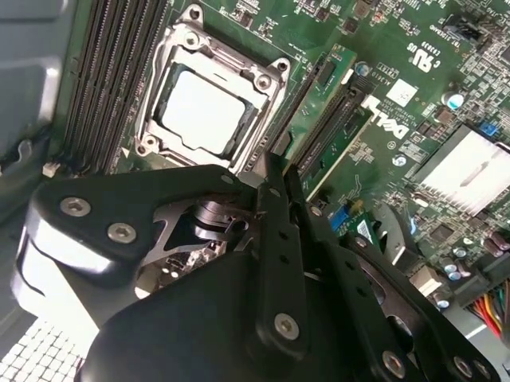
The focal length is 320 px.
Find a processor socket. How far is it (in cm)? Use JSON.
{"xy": [213, 101], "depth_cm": 18.9}
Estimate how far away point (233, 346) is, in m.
0.064
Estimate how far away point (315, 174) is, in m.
0.192
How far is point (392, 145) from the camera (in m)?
0.196
